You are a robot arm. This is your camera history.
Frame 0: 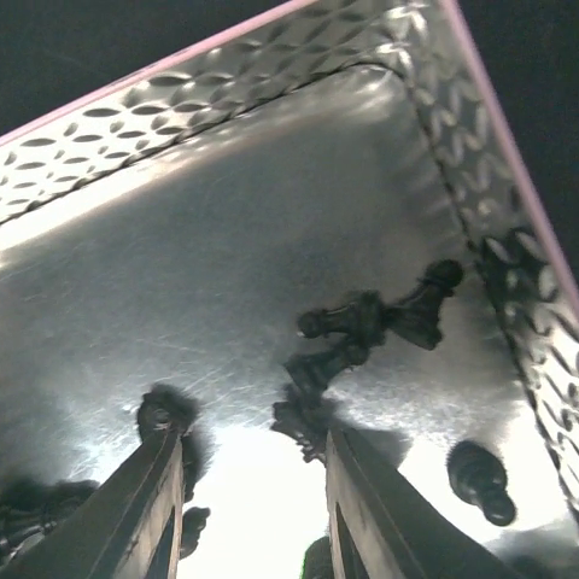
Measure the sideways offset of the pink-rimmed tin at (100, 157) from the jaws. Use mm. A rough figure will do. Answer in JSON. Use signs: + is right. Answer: {"right_mm": -44}
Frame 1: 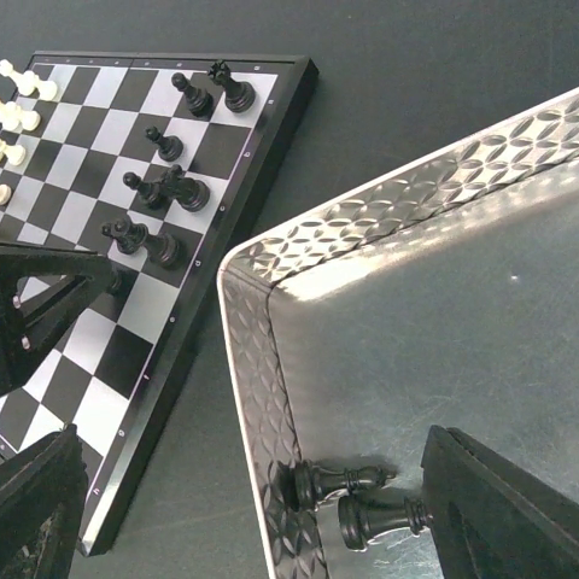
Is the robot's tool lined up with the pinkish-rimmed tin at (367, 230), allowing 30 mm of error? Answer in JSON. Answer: {"result": false}
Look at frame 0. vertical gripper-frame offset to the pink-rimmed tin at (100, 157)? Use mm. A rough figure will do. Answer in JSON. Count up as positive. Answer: {"up_mm": 47}
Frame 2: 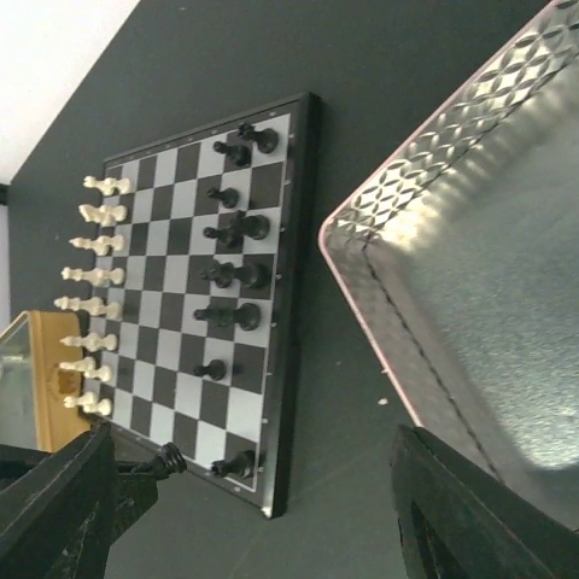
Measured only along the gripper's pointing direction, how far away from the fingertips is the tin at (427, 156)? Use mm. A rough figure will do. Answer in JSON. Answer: {"result_mm": 167}
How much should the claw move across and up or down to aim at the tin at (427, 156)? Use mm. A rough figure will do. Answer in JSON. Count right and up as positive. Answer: {"right_mm": 86, "up_mm": 30}
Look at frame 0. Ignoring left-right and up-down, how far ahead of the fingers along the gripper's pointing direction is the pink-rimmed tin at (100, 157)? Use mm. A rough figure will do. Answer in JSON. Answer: {"result_mm": 65}
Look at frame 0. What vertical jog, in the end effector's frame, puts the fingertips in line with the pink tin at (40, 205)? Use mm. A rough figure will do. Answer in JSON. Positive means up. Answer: {"up_mm": 30}
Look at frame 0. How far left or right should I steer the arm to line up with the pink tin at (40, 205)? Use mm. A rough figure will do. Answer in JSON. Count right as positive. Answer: {"right_mm": -68}
